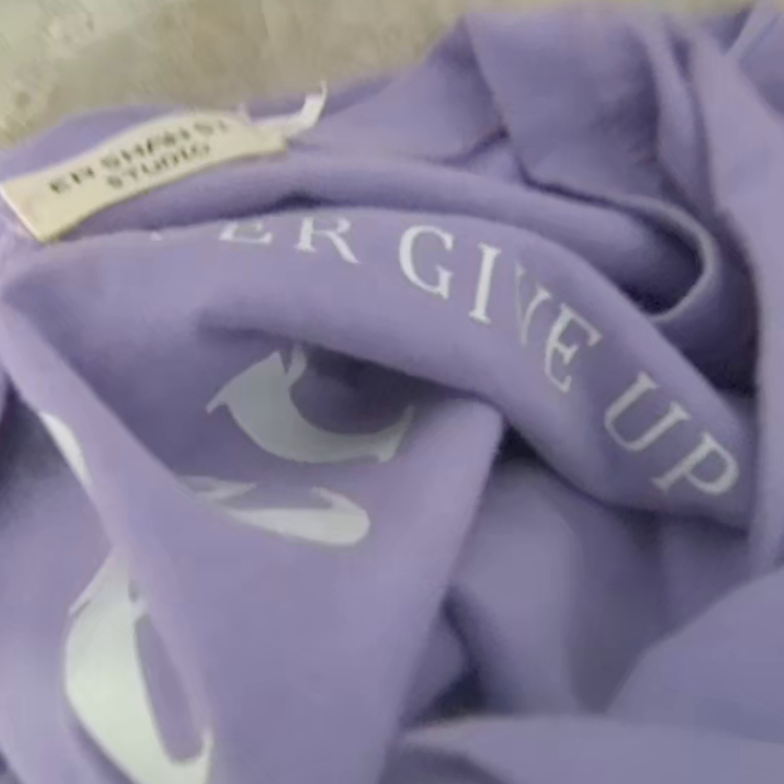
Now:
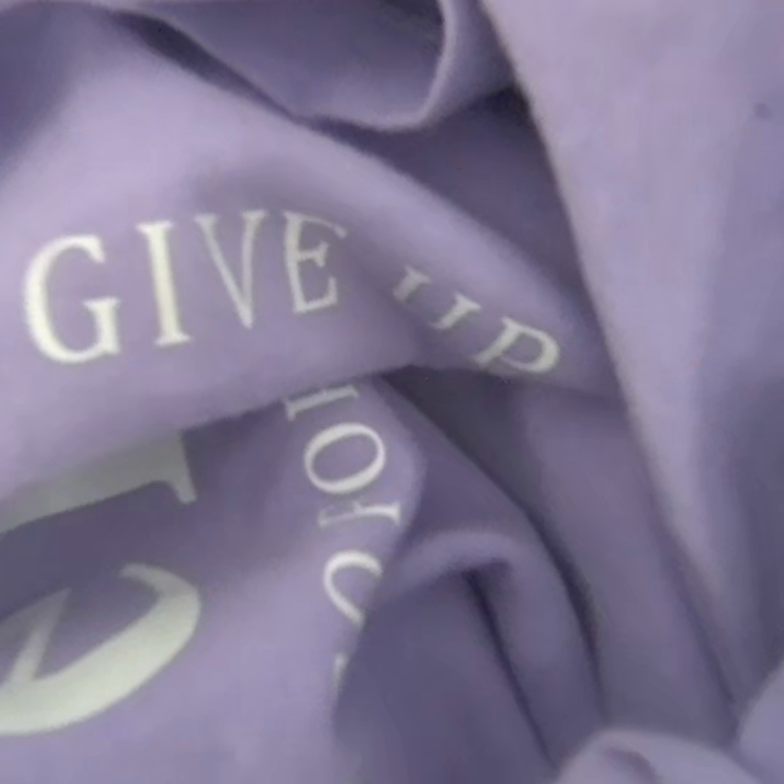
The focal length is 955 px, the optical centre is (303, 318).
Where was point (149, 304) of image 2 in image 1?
moved
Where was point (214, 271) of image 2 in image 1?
moved
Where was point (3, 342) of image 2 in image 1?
moved
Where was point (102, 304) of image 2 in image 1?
moved
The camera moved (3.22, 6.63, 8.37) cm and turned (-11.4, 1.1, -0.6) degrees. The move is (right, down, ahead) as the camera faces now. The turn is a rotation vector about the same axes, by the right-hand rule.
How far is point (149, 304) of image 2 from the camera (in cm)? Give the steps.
Same point in image 1: it moved, so can't triangulate
Estimated depth ≈ 9.0 cm
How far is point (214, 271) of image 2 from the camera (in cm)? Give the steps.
Same point in image 1: it moved, so can't triangulate
Estimated depth ≈ 9.2 cm
